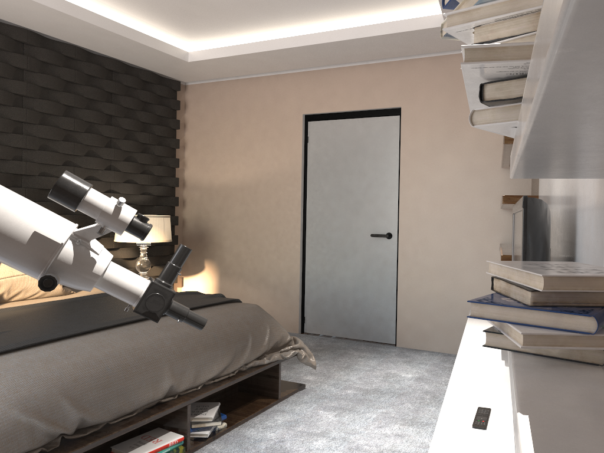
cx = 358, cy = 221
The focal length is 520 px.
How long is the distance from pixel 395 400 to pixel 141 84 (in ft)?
12.3

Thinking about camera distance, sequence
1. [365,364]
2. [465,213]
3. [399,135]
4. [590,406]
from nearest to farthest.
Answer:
1. [590,406]
2. [365,364]
3. [465,213]
4. [399,135]

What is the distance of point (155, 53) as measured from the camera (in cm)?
449

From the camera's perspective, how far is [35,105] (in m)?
4.01

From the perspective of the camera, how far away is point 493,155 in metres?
4.18

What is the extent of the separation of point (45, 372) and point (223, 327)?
0.99 metres

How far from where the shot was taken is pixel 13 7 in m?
3.52

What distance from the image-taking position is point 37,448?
5.98 feet

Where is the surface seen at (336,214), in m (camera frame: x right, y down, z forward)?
(-0.21, -0.06, 4.85)

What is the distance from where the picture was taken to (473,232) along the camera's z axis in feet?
13.9

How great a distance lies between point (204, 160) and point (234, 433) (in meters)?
3.41

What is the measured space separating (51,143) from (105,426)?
114 inches

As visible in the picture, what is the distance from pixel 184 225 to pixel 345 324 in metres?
2.11

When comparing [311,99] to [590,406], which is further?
[311,99]

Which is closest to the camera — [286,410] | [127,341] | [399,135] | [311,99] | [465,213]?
[127,341]

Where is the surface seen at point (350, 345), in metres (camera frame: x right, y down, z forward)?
(-0.07, 1.09, 4.53)

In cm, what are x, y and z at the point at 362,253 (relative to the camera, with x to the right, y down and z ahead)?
(3, 30, 473)

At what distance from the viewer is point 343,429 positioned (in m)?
2.76

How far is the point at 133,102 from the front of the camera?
190 inches

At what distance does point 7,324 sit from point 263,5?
2.72 metres

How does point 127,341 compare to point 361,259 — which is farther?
point 361,259

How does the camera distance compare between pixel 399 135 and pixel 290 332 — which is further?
pixel 290 332

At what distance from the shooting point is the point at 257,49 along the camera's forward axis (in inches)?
173
